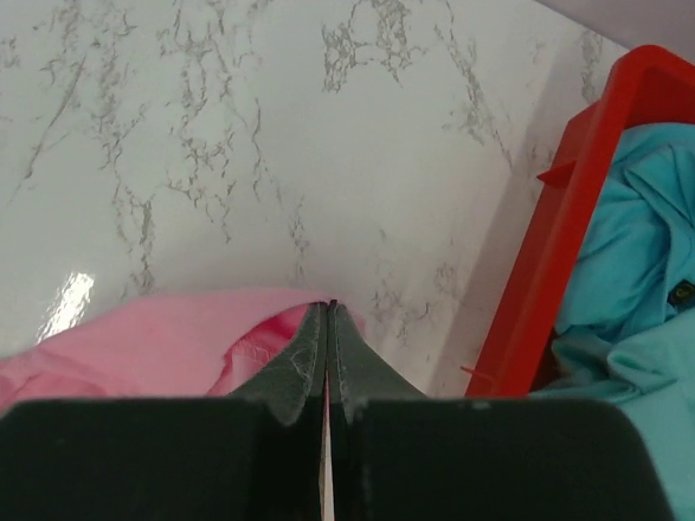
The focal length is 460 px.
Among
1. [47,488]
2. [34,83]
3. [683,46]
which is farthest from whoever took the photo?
[683,46]

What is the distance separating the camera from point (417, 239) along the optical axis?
31.9 cm

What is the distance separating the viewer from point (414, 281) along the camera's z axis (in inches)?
12.45

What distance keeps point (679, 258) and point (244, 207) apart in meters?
0.259

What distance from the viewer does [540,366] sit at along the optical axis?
1.034 feet

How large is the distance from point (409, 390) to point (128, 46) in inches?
12.01

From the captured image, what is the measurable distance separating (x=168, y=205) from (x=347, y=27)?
174mm

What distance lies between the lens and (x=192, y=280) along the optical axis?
289 mm

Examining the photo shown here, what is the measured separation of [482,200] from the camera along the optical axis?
0.330m

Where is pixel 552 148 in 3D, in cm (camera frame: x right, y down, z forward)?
(15.2, -8.3, 34.4)

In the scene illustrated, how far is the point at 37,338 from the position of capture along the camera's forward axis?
269mm

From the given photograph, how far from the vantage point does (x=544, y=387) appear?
12.16 inches

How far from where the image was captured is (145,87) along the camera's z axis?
0.292m

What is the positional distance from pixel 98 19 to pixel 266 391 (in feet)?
1.021

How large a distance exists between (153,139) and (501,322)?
25.7 cm

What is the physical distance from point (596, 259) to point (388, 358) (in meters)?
0.140

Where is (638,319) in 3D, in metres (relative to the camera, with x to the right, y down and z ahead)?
(0.169, 0.034, 0.271)

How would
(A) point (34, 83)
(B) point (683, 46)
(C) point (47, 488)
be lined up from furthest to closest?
(B) point (683, 46) → (A) point (34, 83) → (C) point (47, 488)

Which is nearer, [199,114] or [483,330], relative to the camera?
[199,114]

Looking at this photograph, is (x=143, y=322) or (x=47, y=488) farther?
(x=143, y=322)

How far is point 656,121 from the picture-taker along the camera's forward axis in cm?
30.5

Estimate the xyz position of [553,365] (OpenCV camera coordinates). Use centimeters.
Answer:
(14.0, 7.1, 31.7)
